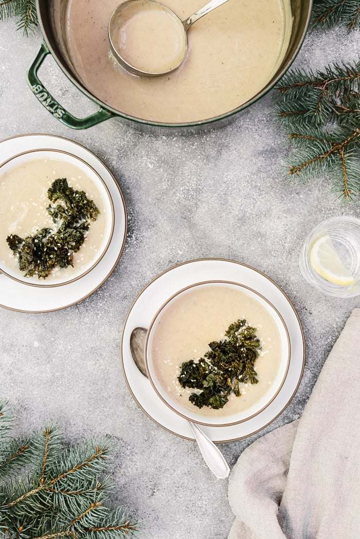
With the gripper opened to 30 centimetres, will the creamy sunchoke soup in bowl at (217, 353) fit between the fingers?
Answer:
Yes
Let's figure out how wide the white saucer plate at (179, 283) is. (Unit: cm)
Answer:
19.9
How much does the silver spoon at (198, 433) measure along its longest side? (Unit: cm)
Answer:
18.4
What would a ruler say the lemon slice is, lengthwise? (Unit: cm)
Answer:
5.9
How much distance separates the camera from the lemon slice? (Unit: cm)
Answer:
69.3
